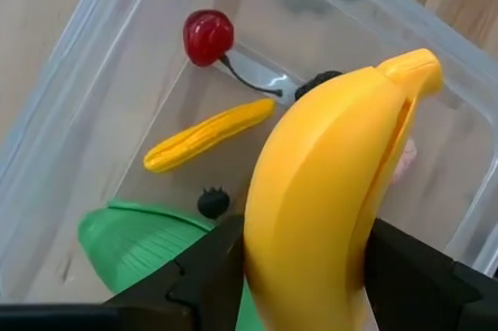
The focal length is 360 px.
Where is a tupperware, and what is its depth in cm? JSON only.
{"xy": [328, 19], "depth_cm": 18.3}
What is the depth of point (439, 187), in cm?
20.8
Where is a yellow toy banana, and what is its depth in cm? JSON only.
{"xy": [333, 147], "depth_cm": 7.5}
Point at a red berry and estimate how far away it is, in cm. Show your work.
Position in the image: (207, 24)
Endpoints: (208, 10), (208, 64)
Size in pixels = 64 − 10 = 54 px
Physical size ≈ 2.2 cm
Distance from the camera = focal length × physical size / size in pixels = 360 × 2.2 / 54 = 14.7 cm
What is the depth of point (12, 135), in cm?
16.2
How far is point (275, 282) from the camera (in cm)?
8.4
